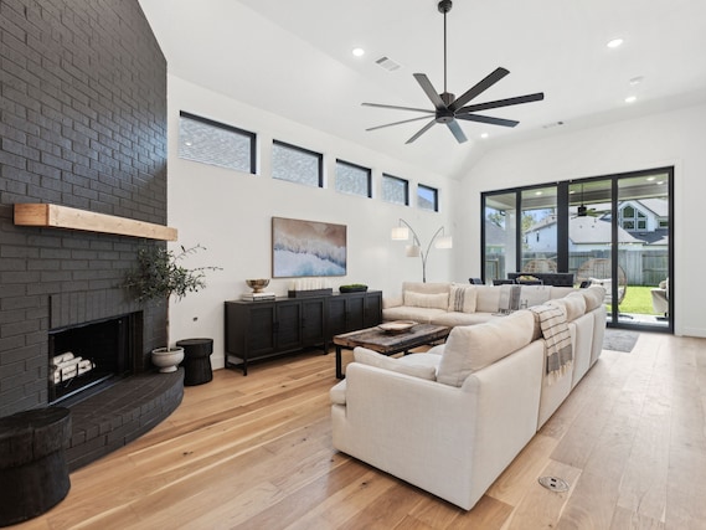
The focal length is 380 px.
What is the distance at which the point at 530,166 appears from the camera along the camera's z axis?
26.0 feet

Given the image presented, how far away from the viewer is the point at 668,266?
21.5 feet

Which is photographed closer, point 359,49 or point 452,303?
point 359,49

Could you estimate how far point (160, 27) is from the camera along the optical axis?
142 inches

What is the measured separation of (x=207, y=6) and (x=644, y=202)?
7.49 meters

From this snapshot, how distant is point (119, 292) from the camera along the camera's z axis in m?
3.08

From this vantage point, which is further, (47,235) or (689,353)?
(689,353)

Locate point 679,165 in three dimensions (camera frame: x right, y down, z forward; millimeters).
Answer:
(5424, -1649, 6254)

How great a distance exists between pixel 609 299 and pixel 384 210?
460 cm

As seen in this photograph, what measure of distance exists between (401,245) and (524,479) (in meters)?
5.41

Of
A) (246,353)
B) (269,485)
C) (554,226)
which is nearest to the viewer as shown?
(269,485)

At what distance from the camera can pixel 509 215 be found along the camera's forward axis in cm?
841

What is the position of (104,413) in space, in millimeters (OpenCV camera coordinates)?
(-1662, 997, 2515)

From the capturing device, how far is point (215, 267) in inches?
173

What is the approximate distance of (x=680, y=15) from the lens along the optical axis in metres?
3.82

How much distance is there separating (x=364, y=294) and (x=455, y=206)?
4.38m

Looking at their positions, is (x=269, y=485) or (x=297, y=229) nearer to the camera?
(x=269, y=485)

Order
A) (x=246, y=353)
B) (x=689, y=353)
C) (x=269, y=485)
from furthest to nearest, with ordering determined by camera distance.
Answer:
(x=689, y=353)
(x=246, y=353)
(x=269, y=485)

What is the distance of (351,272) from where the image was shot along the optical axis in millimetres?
6230

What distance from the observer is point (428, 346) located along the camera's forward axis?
18.2 feet

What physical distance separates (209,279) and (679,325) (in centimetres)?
738

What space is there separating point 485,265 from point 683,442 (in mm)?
6314

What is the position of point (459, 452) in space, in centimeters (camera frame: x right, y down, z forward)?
(52, 91, 183)
